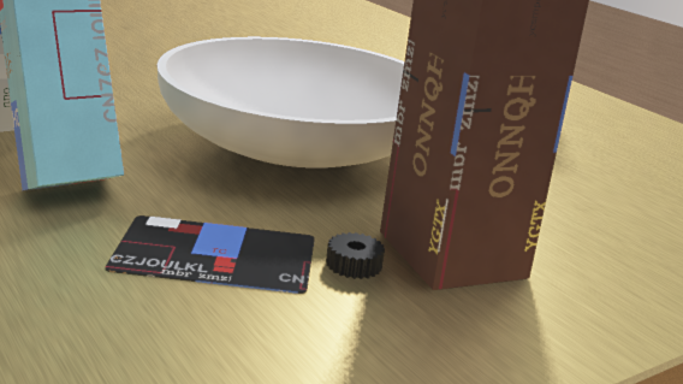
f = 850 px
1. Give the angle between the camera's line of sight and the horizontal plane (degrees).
24
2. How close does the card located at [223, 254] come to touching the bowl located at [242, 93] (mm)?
47
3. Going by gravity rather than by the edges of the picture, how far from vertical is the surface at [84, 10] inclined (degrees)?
27
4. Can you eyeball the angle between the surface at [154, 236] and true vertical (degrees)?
90
